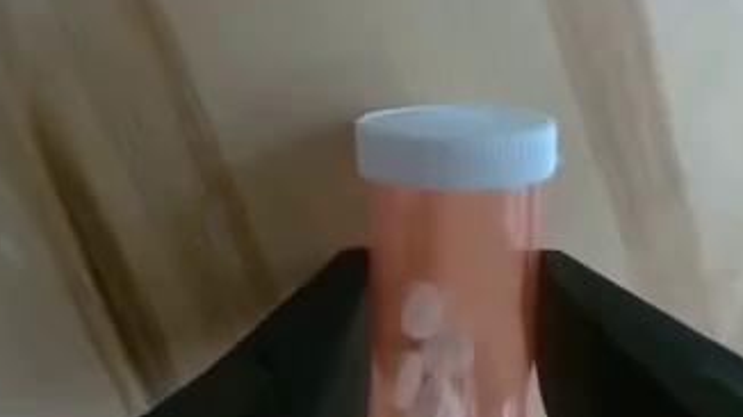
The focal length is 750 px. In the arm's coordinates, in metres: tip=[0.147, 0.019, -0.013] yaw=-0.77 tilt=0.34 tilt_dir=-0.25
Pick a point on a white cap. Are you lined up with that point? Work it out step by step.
White cap: at (459, 151)
Where the gripper would land: (466, 287)
Gap right in the image ≈ -0.007 m
Gap up in the image ≈ 0.023 m
Image right, in the arm's axes = (cos(yaw), sin(yaw)) = (cos(-0.77), sin(-0.77)) = (0.718, -0.696)
Image up, in the arm's axes = (-sin(yaw), cos(yaw)) = (0.696, 0.718)
Move = gap right * image right + gap up * image up = -0.007 * (0.718, -0.696) + 0.023 * (0.696, 0.718) = (0.011, 0.021) m
New position = tip + move = (0.147, 0.019) + (0.011, 0.021) = (0.158, 0.040) m
Distance to move = sqrt(0.011^2 + 0.021^2) = 0.024 m
Lined up (within 0.02 m)? 0.024 >= 0.02, so no
